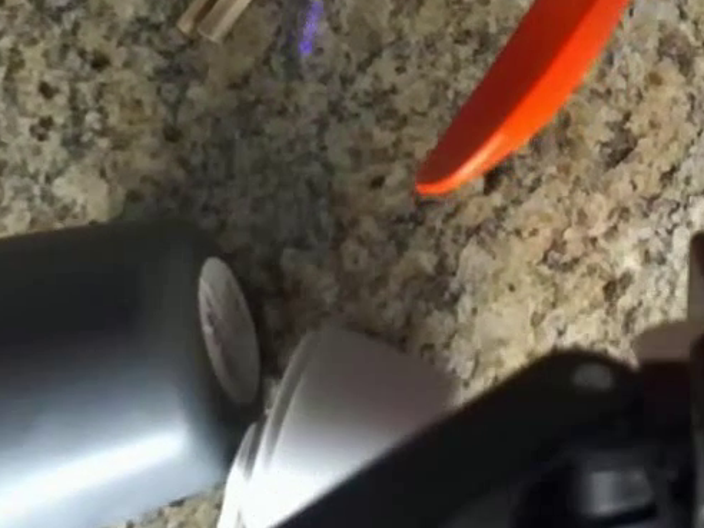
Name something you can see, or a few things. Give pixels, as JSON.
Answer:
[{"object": "orange utensil", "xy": [565, 52]}]

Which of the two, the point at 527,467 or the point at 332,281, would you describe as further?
the point at 332,281

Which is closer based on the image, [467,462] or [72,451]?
[467,462]

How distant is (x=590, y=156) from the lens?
0.307m

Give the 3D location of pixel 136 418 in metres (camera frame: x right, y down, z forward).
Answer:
(-0.050, 0.037, 0.272)

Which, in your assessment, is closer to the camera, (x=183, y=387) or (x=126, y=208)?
(x=183, y=387)

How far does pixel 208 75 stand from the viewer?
35.0 centimetres

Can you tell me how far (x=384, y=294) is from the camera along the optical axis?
325 mm

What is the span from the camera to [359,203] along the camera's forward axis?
329mm

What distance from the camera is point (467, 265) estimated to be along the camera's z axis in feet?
1.041

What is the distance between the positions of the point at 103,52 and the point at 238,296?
101 millimetres

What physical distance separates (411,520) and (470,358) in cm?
21.8

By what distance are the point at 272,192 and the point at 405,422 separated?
0.101 m

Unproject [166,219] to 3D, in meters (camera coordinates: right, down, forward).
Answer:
(-0.049, -0.013, 0.300)

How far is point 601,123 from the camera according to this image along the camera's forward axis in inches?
12.07

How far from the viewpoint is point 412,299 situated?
322mm

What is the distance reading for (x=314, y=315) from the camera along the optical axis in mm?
332

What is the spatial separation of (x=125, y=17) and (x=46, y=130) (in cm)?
4.5
